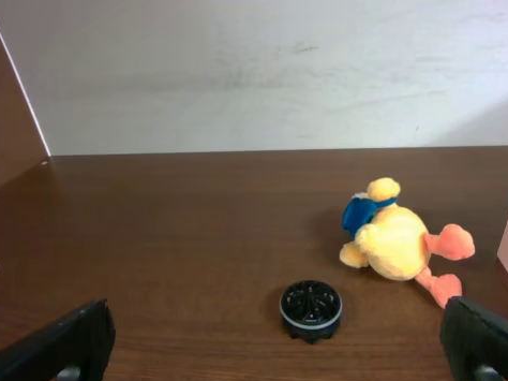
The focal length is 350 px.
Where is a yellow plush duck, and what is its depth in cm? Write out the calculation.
Location: (393, 245)
Endpoints: (346, 211), (454, 259)
Size in pixels = √((454 - 346)² + (259 - 211)²) = 118 px
Actual size ≈ 10.7 cm
Distance from the camera = focal length · actual size / size in pixels = 350 · 10.7 / 118 = 31.7 cm
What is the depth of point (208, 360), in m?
0.275
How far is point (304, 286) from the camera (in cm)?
30.5
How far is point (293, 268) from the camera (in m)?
0.361
